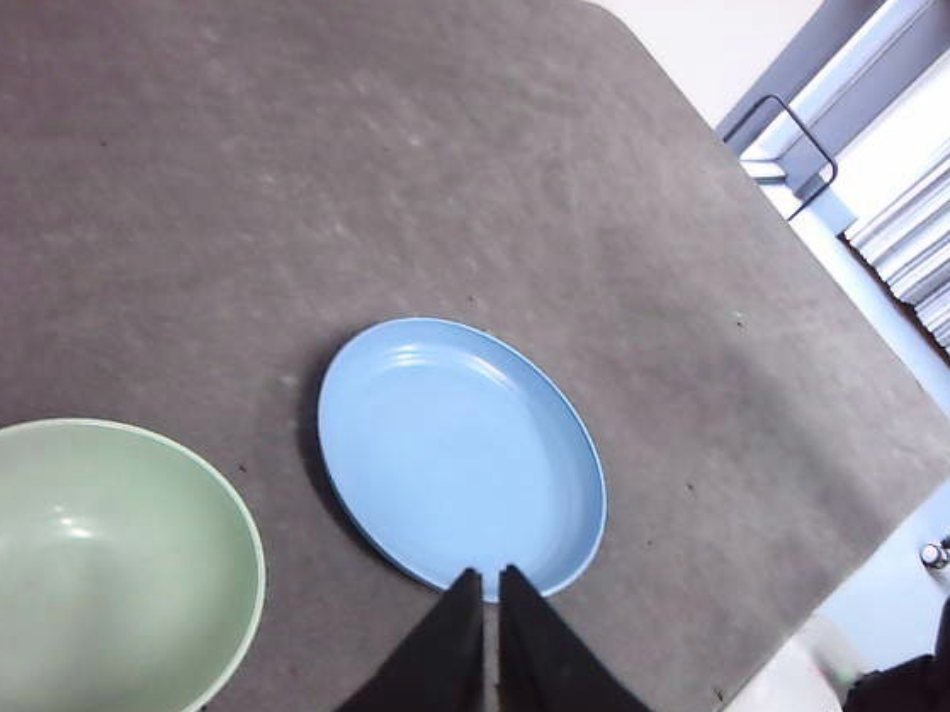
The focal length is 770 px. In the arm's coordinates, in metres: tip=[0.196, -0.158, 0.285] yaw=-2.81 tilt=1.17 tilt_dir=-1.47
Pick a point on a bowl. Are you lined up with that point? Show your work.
Bowl: at (84, 580)
Spot straight below the gripper: below the picture
Error right in the picture ~ -0.074 m
Error up in the picture ~ 0.120 m
Picture right, in the arm's axes = (cos(yaw), sin(yaw)) = (cos(-2.81), sin(-2.81)) = (-0.946, -0.326)
Picture up, in the arm's axes = (-sin(yaw), cos(yaw)) = (0.326, -0.946)
Move = error right * picture right + error up * picture up = -0.074 * (-0.946, -0.326) + 0.120 * (0.326, -0.946) = (0.109, -0.089) m
Target = tip + move = (0.196, -0.158) + (0.109, -0.089) = (0.305, -0.247) m
Distance to move = sqrt(0.109**2 + (-0.089)**2) = 0.141 m
Lined up (within 0.02 m)? 0.141 >= 0.02, so no
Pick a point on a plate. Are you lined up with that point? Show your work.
Plate: at (461, 451)
Spot straight below the gripper: below the picture
Error right in the picture ~ 0.106 m
Error up in the picture ~ 0.255 m
Picture right, in the arm's axes = (cos(yaw), sin(yaw)) = (cos(-2.81), sin(-2.81)) = (-0.946, -0.326)
Picture up, in the arm's axes = (-sin(yaw), cos(yaw)) = (0.326, -0.946)
Move = error right * picture right + error up * picture up = 0.106 * (-0.946, -0.326) + 0.255 * (0.326, -0.946) = (-0.017, -0.276) m
Target = tip + move = (0.196, -0.158) + (-0.017, -0.276) = (0.179, -0.434) m
Distance to move = sqrt((-0.017)**2 + (-0.276)**2) = 0.277 m
Lined up (within 0.02 m)? 0.277 >= 0.02, so no
